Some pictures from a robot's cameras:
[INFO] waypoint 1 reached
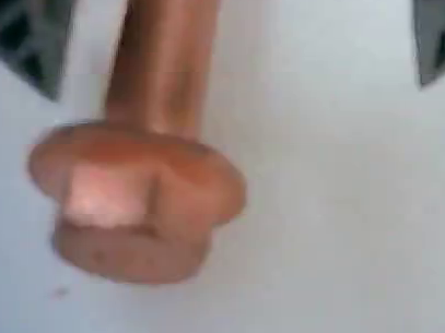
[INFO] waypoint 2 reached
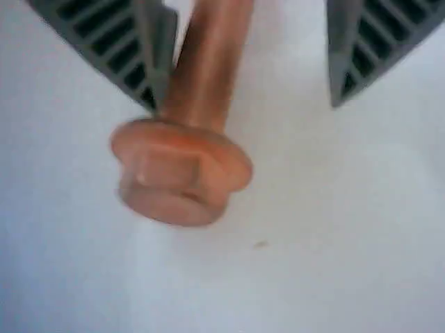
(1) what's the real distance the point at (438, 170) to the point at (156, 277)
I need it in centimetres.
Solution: 14.0
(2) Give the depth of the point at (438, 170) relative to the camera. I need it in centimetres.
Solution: 14.3
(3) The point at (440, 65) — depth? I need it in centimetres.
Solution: 13.8
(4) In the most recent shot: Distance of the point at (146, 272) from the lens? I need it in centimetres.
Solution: 15.6
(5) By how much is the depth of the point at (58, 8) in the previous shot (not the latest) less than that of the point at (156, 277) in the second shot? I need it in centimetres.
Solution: 6.0
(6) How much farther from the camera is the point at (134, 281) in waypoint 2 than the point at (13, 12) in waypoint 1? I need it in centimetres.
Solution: 6.4
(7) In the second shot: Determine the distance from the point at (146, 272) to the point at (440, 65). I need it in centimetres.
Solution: 16.6
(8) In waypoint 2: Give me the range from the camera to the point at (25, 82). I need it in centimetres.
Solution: 14.8
